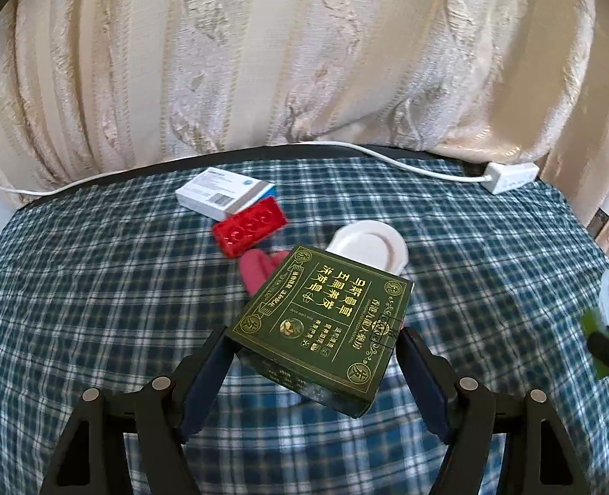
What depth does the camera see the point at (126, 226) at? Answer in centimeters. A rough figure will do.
Roughly 26 centimeters.
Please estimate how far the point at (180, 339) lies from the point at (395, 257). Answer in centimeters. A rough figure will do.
roughly 17 centimeters
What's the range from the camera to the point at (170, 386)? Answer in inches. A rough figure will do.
About 3 inches from the camera.
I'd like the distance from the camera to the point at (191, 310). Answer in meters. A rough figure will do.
0.20 meters from the camera.
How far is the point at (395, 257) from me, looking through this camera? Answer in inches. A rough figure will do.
Roughly 7 inches from the viewpoint.
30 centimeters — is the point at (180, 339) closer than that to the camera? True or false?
true
